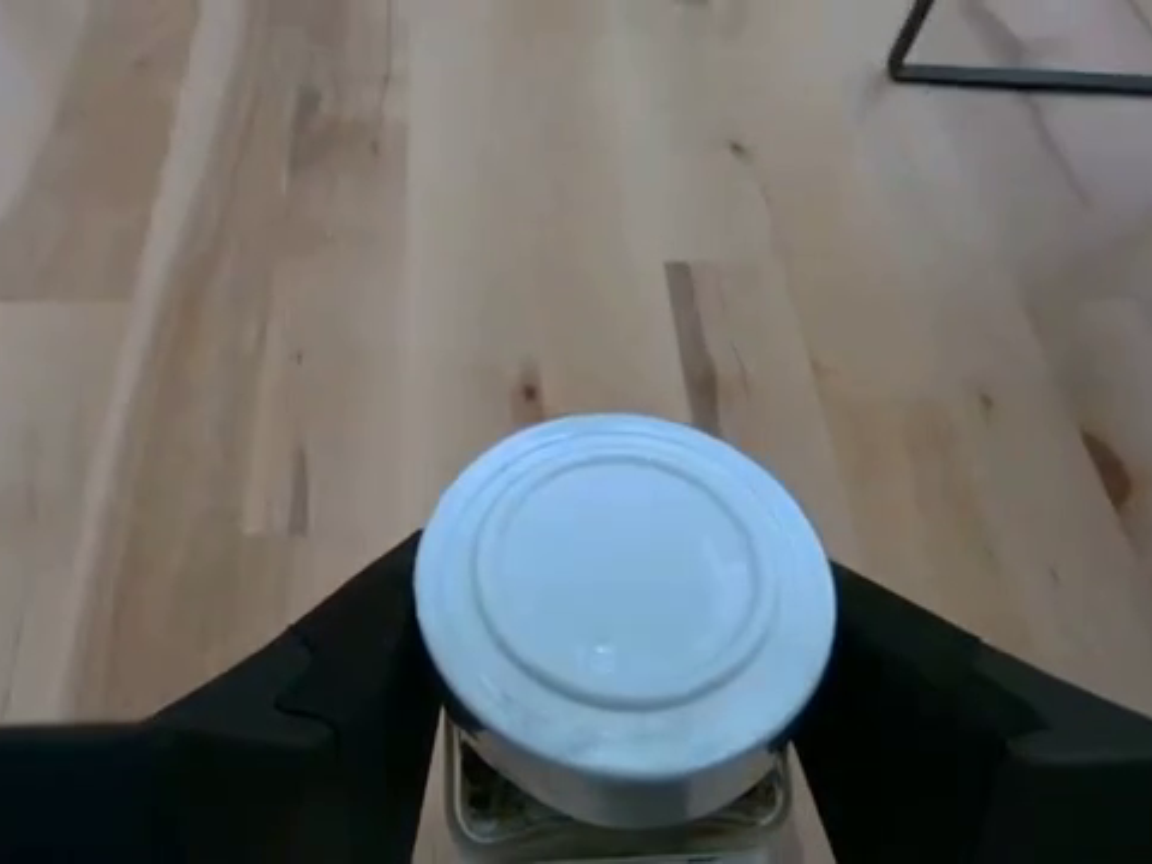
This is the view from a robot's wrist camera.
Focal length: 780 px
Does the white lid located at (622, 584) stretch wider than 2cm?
yes
